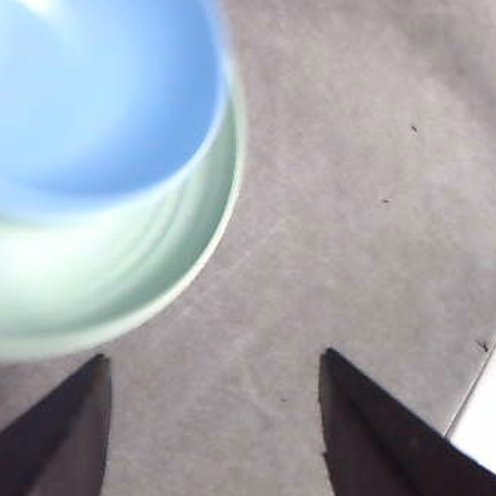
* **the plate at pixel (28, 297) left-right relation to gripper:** Left
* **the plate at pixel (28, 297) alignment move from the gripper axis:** Left 0.065 m, down 0.037 m
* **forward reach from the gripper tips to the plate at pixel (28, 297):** 0.099 m
